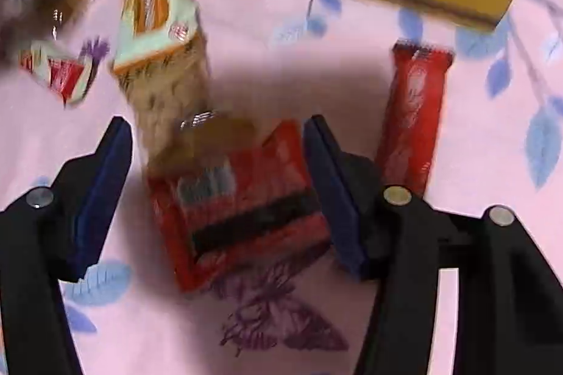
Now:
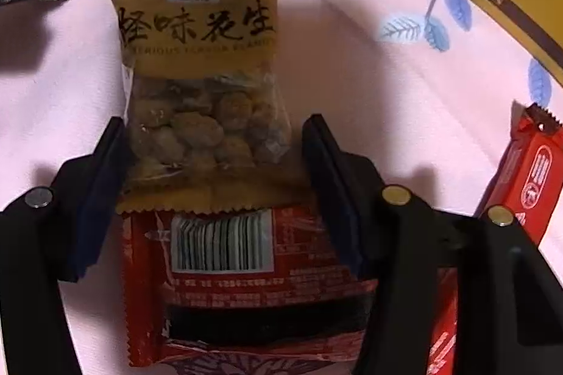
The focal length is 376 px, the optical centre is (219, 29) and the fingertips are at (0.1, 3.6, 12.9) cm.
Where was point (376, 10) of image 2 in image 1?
[270, 27]
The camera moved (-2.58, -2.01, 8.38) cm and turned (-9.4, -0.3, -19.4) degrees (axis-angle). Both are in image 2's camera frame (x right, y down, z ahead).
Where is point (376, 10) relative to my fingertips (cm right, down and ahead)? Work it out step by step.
Same point in image 1: (270, 27)
Lens distortion: too large to triangulate
Depth by eye ≈ 14.2 cm
Right of the camera ≈ 6.3 cm
Down from the camera ≈ -0.8 cm
Offset = (right, down, depth) - fingertips = (6.3, -0.8, 14.2) - (0.1, 3.6, 12.9) = (6.2, -4.4, 1.3) cm
Between the fingers? no
